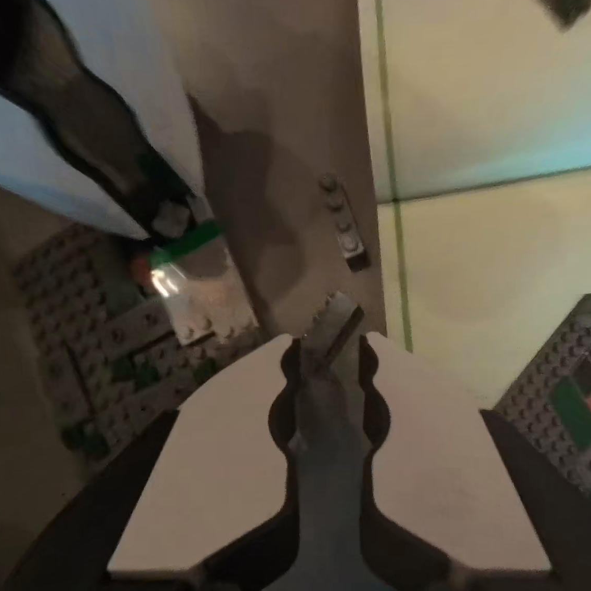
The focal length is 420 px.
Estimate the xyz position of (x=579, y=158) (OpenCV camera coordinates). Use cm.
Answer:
(9.6, -4.4, 14.1)

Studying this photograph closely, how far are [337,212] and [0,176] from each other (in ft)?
0.33

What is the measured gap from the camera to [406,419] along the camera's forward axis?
0.09 metres

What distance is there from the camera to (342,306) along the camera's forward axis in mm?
155

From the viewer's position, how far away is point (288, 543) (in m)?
0.07

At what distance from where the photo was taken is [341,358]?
0.15 m

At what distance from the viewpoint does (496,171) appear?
14.7 cm

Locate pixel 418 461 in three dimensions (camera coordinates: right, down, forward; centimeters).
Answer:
(2.4, 3.3, 7.5)

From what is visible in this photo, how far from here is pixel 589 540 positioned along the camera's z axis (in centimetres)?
5.7

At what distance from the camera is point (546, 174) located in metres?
0.14

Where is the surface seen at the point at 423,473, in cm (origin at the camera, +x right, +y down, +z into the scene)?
(2.4, 3.4, 7.2)

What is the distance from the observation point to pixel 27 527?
17.6 cm

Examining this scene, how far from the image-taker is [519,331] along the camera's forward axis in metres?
0.14
